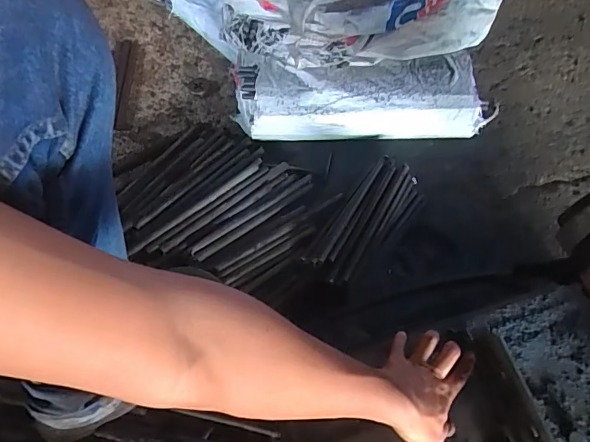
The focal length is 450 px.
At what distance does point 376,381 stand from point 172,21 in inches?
30.18

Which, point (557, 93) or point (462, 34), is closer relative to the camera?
point (462, 34)

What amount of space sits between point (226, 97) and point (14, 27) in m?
0.586

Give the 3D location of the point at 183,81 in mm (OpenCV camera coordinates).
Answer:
(-200, -249, 811)

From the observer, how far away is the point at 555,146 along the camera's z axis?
0.760m

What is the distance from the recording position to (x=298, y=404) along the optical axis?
13.29 inches

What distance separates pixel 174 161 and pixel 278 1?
283 millimetres

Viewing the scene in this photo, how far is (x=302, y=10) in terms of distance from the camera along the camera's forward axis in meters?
0.542

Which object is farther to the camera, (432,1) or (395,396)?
(432,1)

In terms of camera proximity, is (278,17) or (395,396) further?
(278,17)

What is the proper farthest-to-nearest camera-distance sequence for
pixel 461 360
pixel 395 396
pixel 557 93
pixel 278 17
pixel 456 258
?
pixel 557 93
pixel 456 258
pixel 278 17
pixel 461 360
pixel 395 396

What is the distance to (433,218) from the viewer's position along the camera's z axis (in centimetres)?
70.0

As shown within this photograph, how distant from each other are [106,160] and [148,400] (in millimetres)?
168

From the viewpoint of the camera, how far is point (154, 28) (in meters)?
0.863

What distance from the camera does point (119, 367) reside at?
0.243 meters

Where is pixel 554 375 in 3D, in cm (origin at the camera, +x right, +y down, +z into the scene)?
(30.8, 18.3, 53.8)

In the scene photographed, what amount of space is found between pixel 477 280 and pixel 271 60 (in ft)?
1.440

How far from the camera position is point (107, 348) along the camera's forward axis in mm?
235

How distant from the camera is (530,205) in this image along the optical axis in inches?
28.12

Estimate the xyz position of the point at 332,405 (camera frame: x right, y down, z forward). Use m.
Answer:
(0.030, 0.147, 0.361)

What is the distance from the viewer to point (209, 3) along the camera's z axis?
82.9cm

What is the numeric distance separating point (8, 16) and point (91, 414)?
0.384m

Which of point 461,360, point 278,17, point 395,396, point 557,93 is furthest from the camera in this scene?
point 557,93
